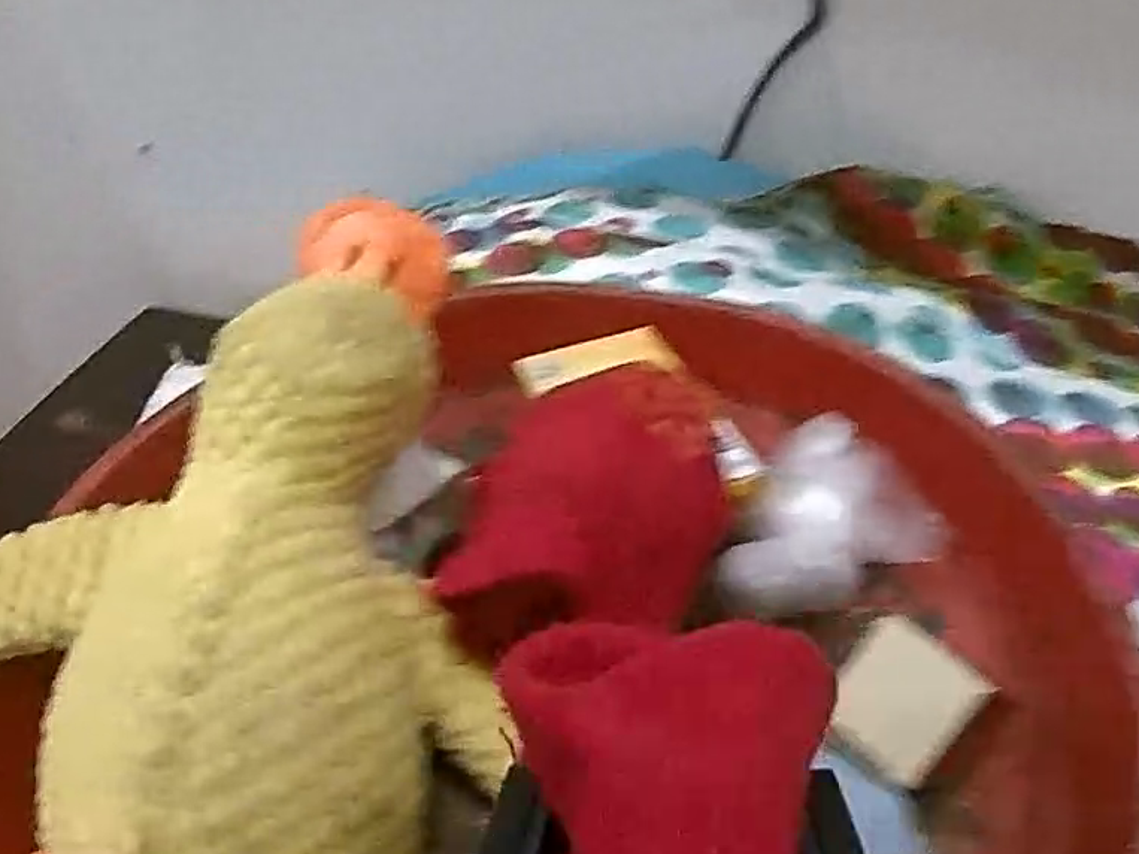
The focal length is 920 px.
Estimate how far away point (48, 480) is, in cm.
51.5
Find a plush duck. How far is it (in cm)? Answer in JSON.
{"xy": [256, 686], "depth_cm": 16.9}
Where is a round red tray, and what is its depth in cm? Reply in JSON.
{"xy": [1044, 812], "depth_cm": 22.7}
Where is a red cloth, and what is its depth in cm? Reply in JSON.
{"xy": [596, 517], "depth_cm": 19.8}
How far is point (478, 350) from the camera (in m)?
0.33
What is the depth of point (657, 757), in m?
0.11
